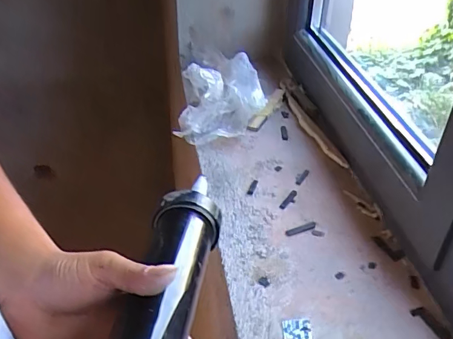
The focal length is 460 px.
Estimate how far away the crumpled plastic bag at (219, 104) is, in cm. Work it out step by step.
Edge pixels: (245, 53), (173, 134)
Real span ≈ 20.0 cm
Apparent span = √((245 - 173)² + (134 - 53)²) = 108 px
Depth = focal length · real span / apparent span = 460 · 20.0 / 108 = 85.2 cm
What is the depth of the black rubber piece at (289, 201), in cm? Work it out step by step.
Edge pixels: (296, 191), (281, 209)
Real span ≈ 3.5 cm
Apparent span = √((296 - 281)² + (209 - 191)²) = 23 px
Depth = focal length · real span / apparent span = 460 · 3.5 / 23 = 70.0 cm
